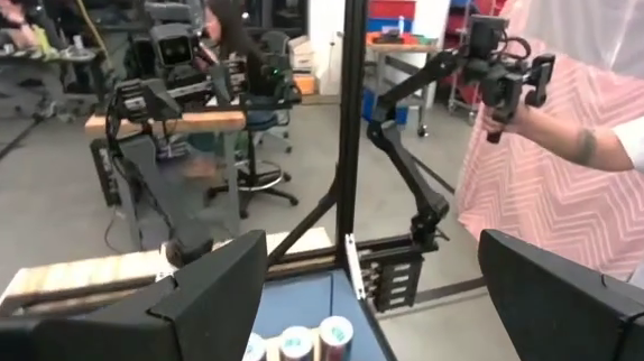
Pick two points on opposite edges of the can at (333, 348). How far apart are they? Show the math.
Real size ≈ 4.7 cm
Opposite edges: (320, 348), (350, 348)
Size in pixels = 350 − 320 = 30 px
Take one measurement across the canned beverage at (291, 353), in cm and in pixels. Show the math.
Real size ≈ 4.8 cm
Opposite edges: (279, 353), (312, 353)
Size in pixels = 312 − 279 = 33 px
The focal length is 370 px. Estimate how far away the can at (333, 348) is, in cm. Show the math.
Distance = focal length × real size ÷ size in pixels = 370 × 4.7 ÷ 30 = 58.0 cm
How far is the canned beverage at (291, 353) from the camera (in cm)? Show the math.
Distance = focal length × real size ÷ size in pixels = 370 × 4.8 ÷ 33 = 53.8 cm
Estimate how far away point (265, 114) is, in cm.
251.8
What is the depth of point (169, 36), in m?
0.525
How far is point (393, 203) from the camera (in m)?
2.781
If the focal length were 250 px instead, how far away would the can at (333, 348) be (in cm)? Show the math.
Distance = focal length × real size ÷ size in pixels = 250 × 4.7 ÷ 30 = 39.2 cm
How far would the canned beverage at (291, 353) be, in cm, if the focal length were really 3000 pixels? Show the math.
Distance = focal length × real size ÷ size in pixels = 3000 × 4.8 ÷ 33 = 436.4 cm
